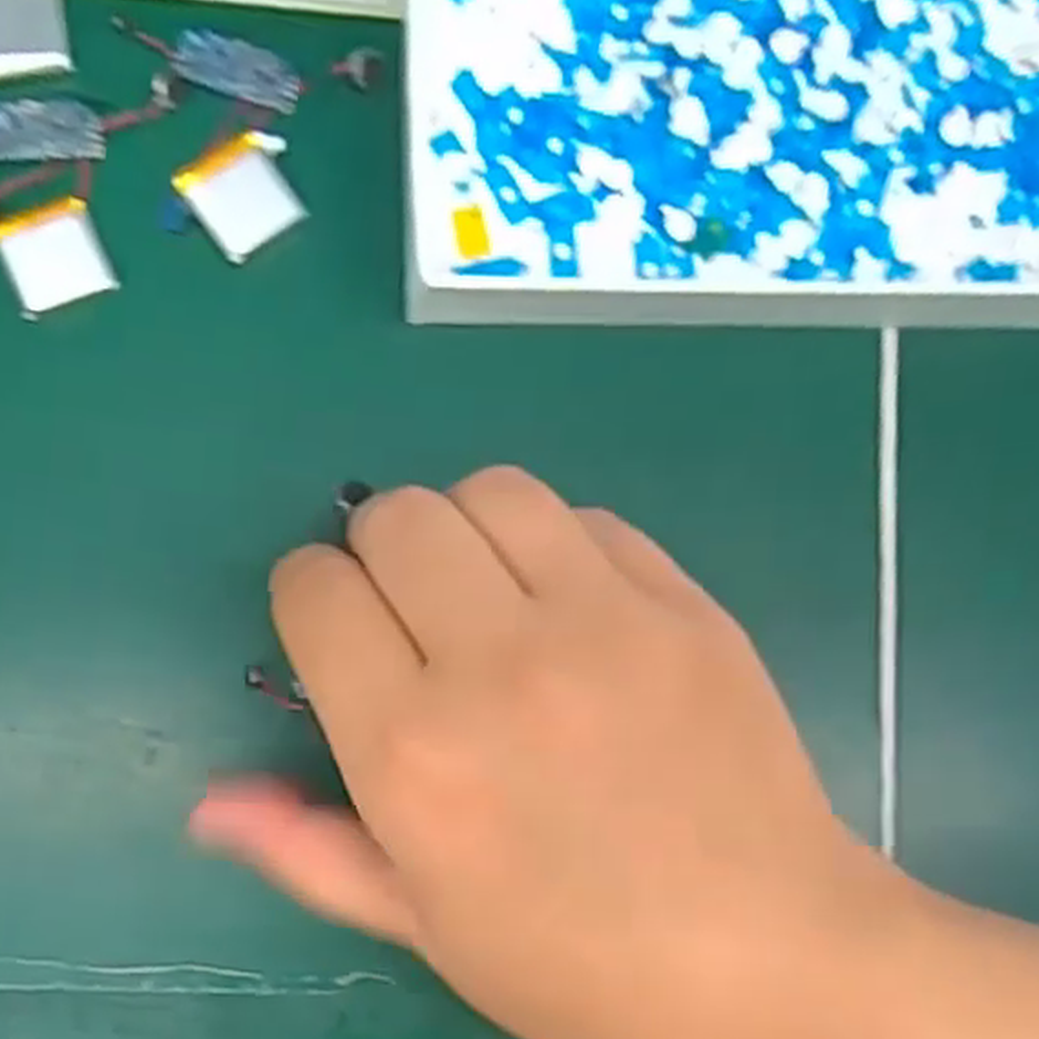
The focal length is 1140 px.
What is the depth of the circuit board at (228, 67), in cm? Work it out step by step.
Opposite edges: (173, 47), (303, 94)
Physical size ≈ 3.2 cm
Apparent size = √((303 − 173)² + (94 − 47)²) = 138 px
Depth = focal length × physical size ÷ apparent size = 1140 × 3.2 ÷ 138 = 26.4 cm
